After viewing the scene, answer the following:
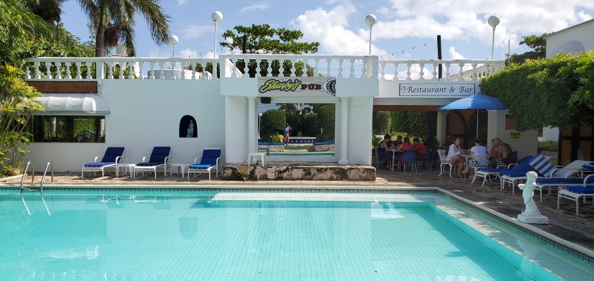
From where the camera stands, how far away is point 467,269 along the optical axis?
5777mm

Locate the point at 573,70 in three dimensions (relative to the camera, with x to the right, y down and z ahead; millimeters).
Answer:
(6154, -1550, 9328)

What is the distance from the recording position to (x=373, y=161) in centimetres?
1886

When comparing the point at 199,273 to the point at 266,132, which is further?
the point at 266,132

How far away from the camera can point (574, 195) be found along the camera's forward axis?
25.8ft

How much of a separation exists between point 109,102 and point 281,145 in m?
6.00

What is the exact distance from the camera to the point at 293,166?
41.9ft

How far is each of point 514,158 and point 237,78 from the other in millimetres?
9631

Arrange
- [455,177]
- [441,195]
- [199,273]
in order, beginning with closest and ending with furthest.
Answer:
[199,273]
[441,195]
[455,177]

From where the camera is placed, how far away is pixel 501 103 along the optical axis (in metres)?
12.8

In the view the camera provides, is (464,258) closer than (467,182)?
Yes

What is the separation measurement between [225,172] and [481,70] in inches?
374

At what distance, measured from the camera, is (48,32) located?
15.6 m

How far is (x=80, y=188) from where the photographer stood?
37.2 feet

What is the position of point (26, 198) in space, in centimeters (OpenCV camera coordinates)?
(-683, 146, 1058)

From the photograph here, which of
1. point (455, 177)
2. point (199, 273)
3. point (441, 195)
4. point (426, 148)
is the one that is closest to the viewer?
point (199, 273)

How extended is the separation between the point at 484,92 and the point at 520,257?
9259 mm

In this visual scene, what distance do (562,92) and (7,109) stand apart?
48.7ft

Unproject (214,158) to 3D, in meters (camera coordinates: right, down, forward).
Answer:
(-2.63, 0.57, 13.39)

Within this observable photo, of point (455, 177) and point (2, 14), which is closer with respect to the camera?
point (2, 14)

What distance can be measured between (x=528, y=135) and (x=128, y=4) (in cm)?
1739

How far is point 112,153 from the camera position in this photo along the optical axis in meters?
13.7

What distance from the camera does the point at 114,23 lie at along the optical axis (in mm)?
20047
